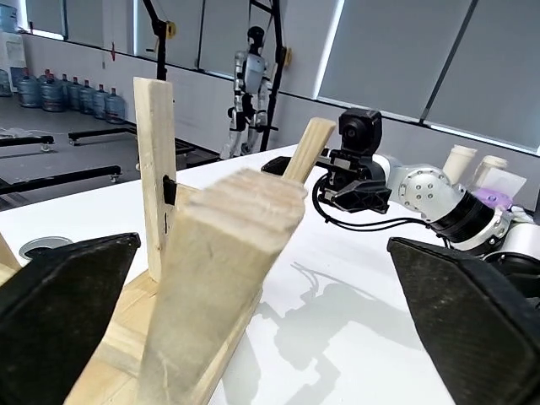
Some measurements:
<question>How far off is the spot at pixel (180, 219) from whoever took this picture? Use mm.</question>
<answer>I'd estimate 78 mm.</answer>
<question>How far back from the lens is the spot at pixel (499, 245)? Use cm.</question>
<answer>It's roughly 31.7 cm from the lens.</answer>
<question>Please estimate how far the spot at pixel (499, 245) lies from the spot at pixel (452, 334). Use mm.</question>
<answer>Best guess: 348 mm.</answer>
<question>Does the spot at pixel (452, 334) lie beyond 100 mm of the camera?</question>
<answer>No</answer>
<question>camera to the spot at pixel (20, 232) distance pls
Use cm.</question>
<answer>Depth: 36.2 cm.</answer>
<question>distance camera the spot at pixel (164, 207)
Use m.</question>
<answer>Looks like 0.253 m.</answer>
